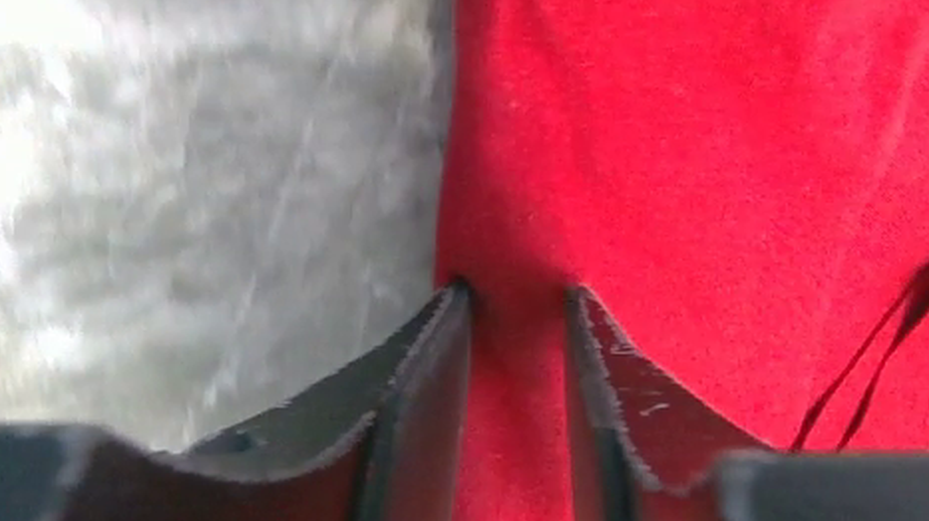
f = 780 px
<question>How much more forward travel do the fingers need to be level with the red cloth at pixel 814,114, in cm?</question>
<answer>About 4.0 centimeters.</answer>
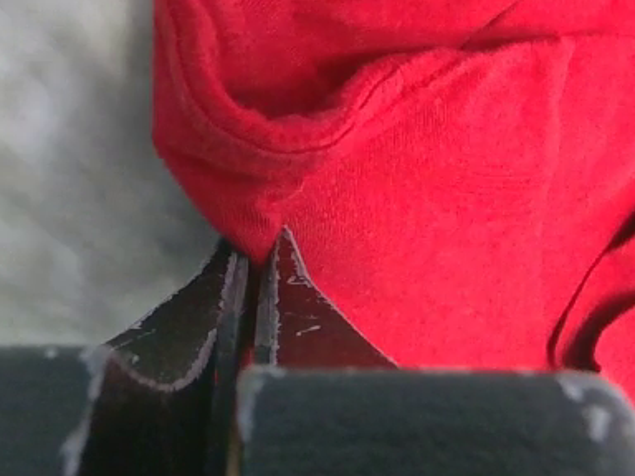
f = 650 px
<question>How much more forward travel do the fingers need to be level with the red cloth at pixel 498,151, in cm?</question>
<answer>About 4.1 centimeters.</answer>
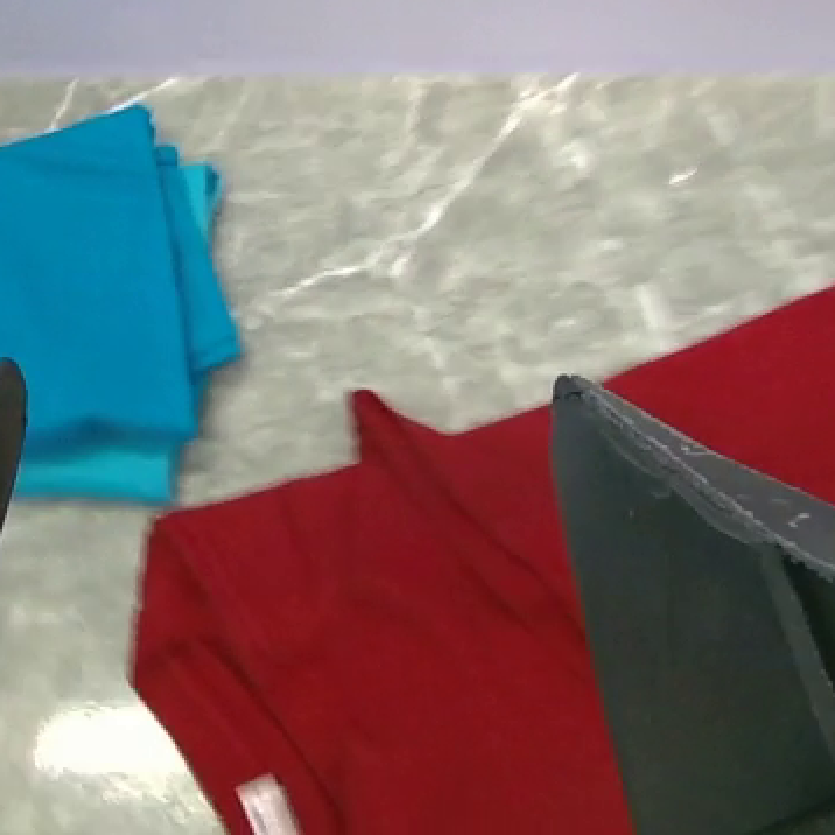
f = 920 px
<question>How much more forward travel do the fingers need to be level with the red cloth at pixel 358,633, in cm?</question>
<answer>About 5.9 centimeters.</answer>
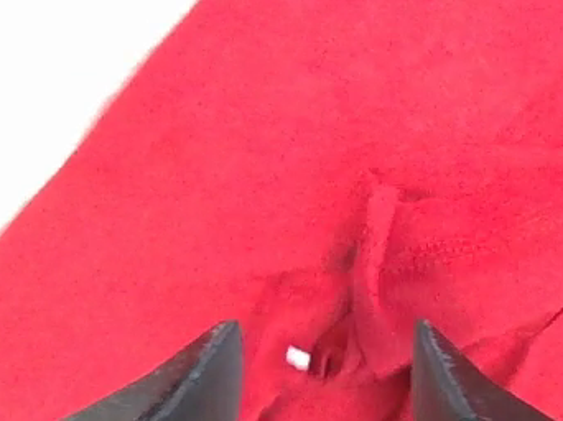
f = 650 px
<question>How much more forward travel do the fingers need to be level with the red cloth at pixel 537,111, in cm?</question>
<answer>About 9.7 centimeters.</answer>
